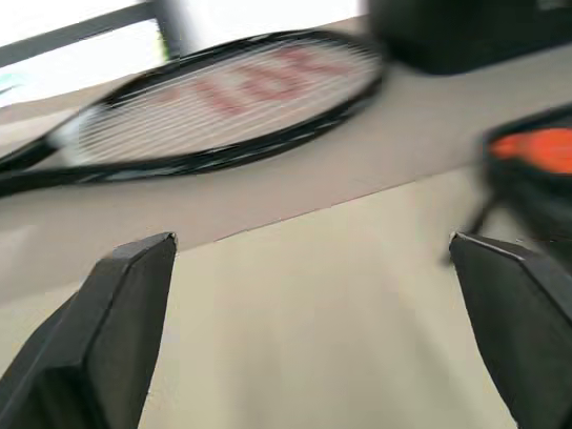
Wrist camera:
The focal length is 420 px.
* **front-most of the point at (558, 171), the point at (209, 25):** the point at (558, 171)
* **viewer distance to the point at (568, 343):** 0.063 metres
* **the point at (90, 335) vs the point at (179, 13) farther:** the point at (179, 13)
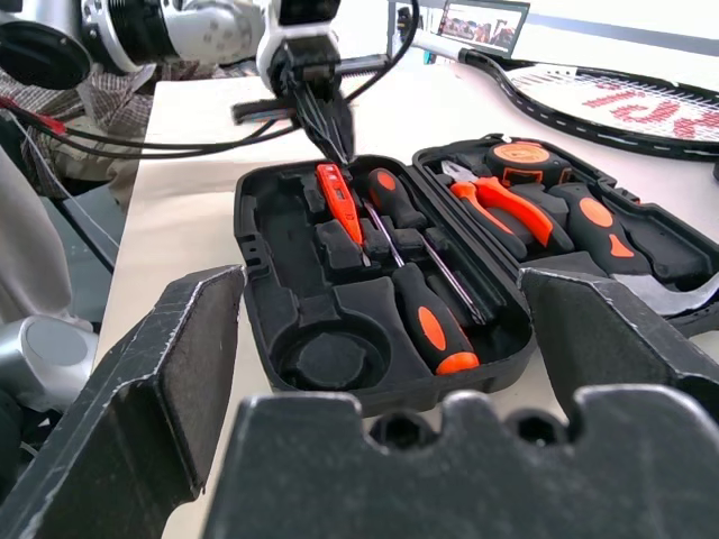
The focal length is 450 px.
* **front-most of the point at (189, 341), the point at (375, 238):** the point at (189, 341)
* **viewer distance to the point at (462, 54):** 0.778 metres
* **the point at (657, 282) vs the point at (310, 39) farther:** the point at (310, 39)
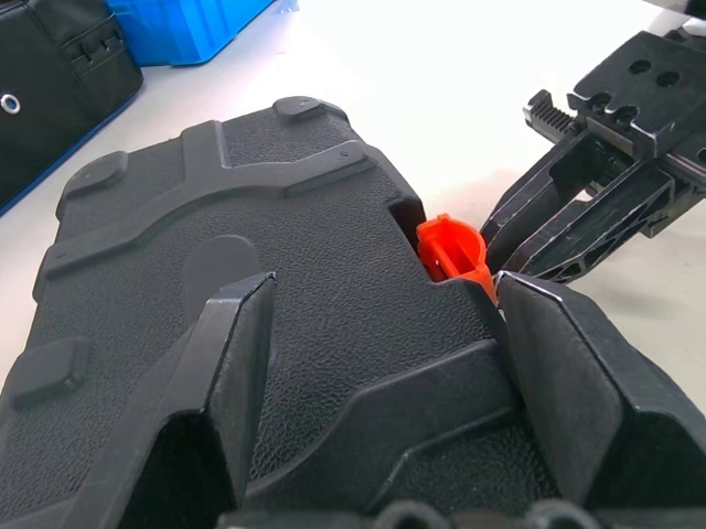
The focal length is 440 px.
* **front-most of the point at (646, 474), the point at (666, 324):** the point at (646, 474)
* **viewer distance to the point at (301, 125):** 0.190 metres
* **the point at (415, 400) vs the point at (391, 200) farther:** the point at (391, 200)
